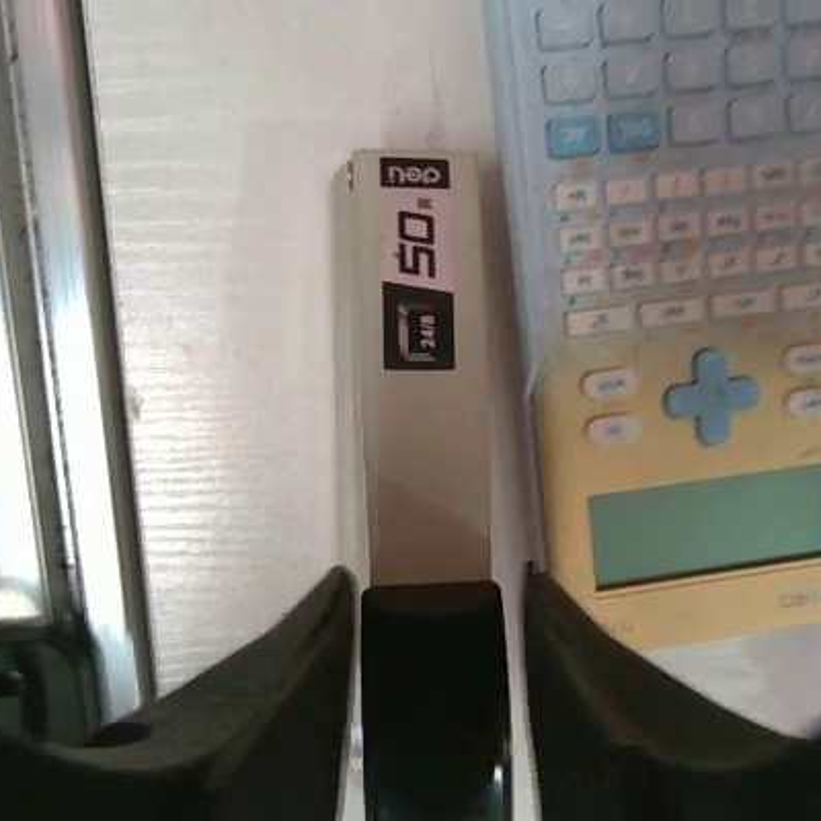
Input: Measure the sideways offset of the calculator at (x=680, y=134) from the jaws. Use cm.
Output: Estimate: 5.1 cm to the right.
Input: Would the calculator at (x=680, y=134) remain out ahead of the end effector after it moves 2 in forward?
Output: Yes
